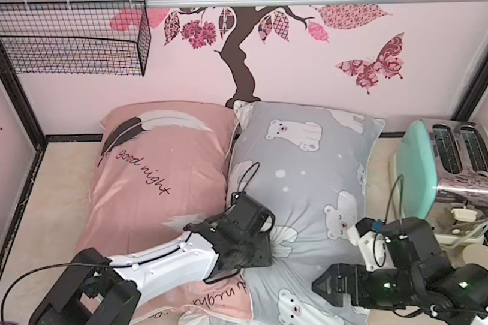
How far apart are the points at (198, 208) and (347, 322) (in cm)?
36.4
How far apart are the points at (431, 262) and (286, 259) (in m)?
0.32
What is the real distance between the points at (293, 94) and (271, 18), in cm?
24.4
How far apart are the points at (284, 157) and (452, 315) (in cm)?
53.6
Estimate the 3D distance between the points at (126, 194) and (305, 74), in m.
0.57
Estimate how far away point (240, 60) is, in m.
1.11
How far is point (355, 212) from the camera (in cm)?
93.2
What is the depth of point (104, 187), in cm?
96.3
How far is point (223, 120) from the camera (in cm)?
115.7
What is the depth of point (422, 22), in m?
1.04
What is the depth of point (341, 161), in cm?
100.4
